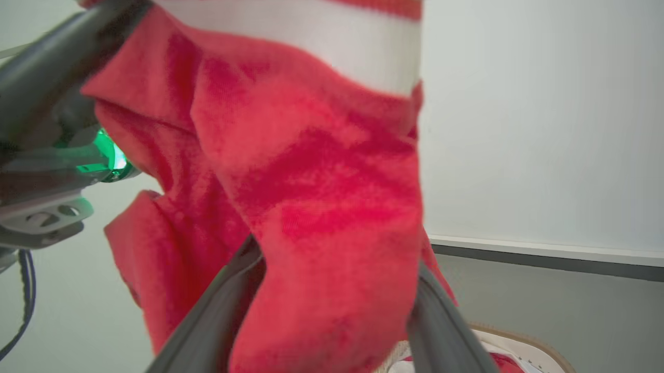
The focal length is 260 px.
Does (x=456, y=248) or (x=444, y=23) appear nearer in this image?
(x=444, y=23)

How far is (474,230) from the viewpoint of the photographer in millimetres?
622

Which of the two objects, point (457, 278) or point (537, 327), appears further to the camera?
point (457, 278)

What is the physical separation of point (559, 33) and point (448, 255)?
1.815ft

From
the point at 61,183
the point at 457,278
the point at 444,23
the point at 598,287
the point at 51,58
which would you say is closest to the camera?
the point at 51,58

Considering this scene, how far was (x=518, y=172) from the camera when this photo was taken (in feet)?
1.554

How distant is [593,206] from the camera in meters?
0.430

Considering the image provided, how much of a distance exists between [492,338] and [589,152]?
339 mm

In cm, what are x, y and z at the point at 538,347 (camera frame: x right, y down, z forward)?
(30.4, 20.2, 34.8)

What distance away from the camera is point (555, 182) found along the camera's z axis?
0.443m

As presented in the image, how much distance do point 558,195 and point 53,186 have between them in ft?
2.185

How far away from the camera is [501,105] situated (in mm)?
420

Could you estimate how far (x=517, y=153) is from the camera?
452 millimetres

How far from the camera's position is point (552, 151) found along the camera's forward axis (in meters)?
0.416

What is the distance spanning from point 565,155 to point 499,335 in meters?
0.320

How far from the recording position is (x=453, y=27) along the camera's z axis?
1.275 feet

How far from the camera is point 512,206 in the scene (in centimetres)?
52.7

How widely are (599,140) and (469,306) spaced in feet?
1.337

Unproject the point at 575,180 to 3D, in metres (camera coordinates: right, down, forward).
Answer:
(0.434, -0.049, 0.422)

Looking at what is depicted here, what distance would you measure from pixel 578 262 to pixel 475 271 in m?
0.208

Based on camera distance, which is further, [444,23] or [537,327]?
[537,327]

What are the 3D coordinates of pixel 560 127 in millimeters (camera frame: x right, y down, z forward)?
(375, -131, 388)

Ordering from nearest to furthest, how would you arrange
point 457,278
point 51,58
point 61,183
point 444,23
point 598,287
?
point 51,58
point 61,183
point 444,23
point 598,287
point 457,278
